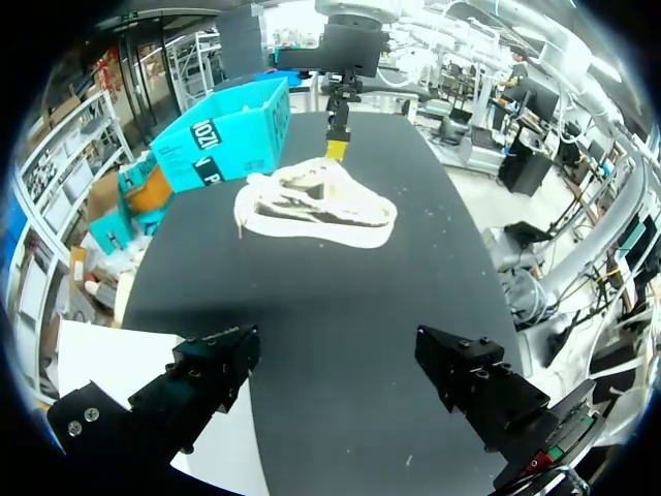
how wide would u say the shoe at 326,198 is
=> Somewhere near 0.12 m.
Report the depth value at the shoe at 326,198.
=> Looks like 0.33 m.
